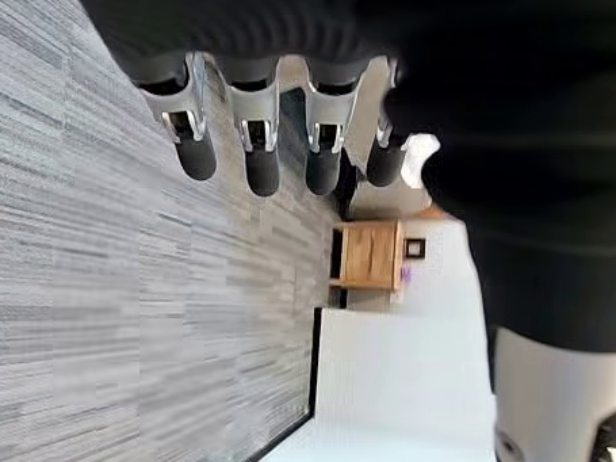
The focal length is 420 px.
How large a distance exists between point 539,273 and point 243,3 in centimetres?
7.2

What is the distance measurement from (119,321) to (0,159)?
38.7 centimetres

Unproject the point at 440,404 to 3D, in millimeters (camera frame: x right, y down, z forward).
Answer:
(566, 738, 1719)

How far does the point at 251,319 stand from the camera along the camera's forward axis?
1442mm

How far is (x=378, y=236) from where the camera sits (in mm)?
2148

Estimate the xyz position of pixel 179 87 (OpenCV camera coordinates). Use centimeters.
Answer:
(-3.9, -4.3, 13.7)

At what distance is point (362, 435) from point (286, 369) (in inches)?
18.43

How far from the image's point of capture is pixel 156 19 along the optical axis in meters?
0.099

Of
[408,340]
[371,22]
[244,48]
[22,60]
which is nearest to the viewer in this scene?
[371,22]

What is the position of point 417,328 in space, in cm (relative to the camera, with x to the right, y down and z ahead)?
(48.5, 43.1, 181.7)

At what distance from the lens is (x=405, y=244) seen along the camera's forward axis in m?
2.306

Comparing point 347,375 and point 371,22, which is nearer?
point 371,22

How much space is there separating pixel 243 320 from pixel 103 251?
1.923 feet

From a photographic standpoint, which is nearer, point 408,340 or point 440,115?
point 440,115

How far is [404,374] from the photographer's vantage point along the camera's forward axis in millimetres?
1791

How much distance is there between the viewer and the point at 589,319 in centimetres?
7.5

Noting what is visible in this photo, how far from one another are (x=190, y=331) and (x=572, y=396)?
1.146 m

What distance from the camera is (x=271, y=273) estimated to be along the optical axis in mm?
1564

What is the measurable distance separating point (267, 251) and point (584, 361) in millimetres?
1473

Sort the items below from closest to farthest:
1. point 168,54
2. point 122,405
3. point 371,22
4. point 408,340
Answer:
point 371,22
point 168,54
point 122,405
point 408,340

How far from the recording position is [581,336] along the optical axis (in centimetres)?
7.8

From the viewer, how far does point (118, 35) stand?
109 mm

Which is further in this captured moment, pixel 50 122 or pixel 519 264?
pixel 50 122
